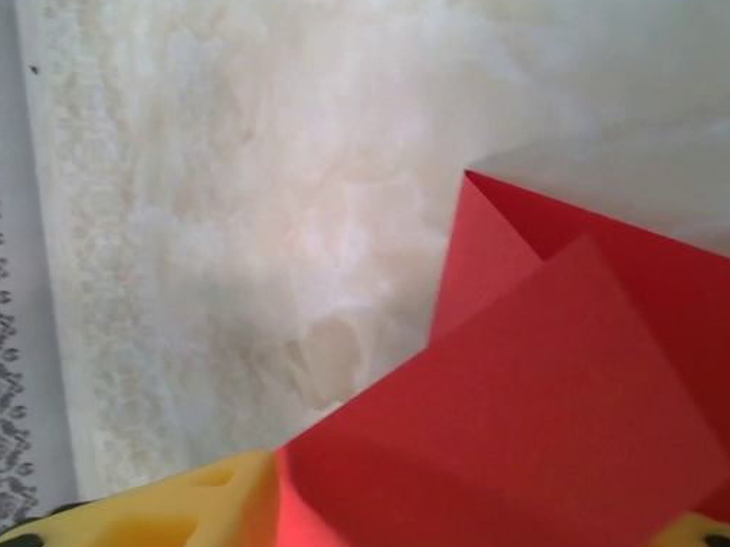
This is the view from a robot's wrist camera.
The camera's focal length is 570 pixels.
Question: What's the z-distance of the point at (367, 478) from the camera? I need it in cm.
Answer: Its depth is about 8.5 centimetres.

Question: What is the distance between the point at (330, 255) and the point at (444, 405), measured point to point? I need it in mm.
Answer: Straight line: 74 millimetres.

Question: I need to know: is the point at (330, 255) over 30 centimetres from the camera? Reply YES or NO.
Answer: NO

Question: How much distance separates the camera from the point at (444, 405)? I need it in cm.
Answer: 8.1 centimetres, roughly.

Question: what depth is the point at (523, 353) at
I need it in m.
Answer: It's about 0.078 metres away.

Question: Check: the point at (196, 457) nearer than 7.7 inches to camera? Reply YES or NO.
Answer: NO

